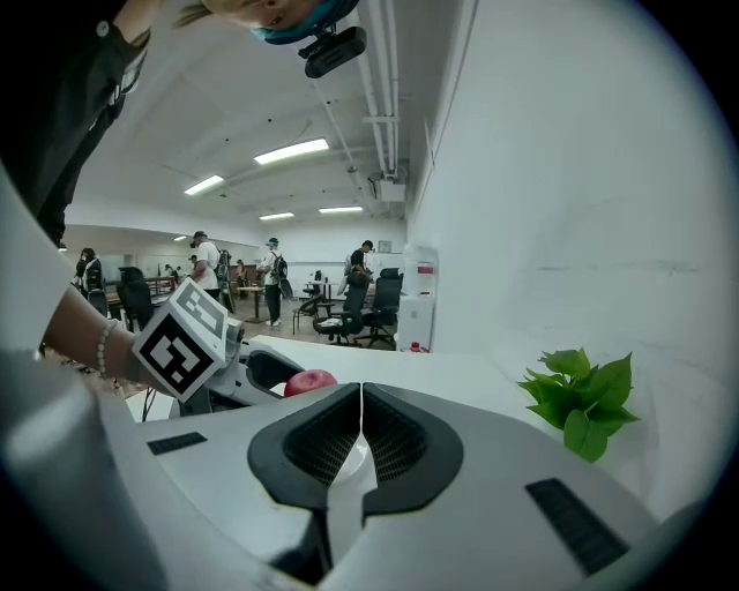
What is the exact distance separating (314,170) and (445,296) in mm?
3775

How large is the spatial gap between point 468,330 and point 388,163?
2955 millimetres

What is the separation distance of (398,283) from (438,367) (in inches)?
81.15

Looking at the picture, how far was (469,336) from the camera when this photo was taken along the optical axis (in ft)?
2.382

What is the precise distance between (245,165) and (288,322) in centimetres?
359.1

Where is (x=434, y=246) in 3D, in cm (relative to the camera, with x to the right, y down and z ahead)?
(58.7, -42.6, 147.6)

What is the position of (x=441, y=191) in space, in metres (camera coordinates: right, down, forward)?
(0.590, -0.841, 1.238)

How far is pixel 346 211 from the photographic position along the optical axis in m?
4.456

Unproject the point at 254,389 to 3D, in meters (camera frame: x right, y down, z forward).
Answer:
(-0.114, 0.095, 0.141)

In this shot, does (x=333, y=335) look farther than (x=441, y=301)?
Yes

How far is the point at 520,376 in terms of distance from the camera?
13.94 inches

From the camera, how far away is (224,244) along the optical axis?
13.223 ft

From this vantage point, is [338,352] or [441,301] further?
[441,301]

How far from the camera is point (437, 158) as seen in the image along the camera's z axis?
127.7cm

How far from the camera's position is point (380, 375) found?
1.501 ft

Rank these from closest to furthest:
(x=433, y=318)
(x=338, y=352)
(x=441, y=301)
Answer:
(x=338, y=352), (x=441, y=301), (x=433, y=318)

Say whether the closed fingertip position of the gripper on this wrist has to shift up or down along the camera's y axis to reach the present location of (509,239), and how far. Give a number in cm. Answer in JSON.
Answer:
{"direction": "up", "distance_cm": 22.6}

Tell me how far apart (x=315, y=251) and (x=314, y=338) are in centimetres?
278.1

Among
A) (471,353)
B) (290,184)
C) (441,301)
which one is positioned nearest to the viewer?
(471,353)

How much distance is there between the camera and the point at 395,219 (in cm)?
436.4

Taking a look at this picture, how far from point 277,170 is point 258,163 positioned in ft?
1.522

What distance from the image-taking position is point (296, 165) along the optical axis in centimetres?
297.3

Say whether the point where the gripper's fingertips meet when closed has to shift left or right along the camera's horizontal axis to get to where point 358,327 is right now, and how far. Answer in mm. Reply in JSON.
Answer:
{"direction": "left", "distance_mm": 121}

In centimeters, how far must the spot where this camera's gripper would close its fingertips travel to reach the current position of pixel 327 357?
49.6

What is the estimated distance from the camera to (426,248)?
1.447 meters

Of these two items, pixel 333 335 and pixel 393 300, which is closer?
pixel 333 335

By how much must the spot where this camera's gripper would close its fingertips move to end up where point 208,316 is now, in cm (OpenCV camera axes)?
(-14.4, -3.1, 2.1)
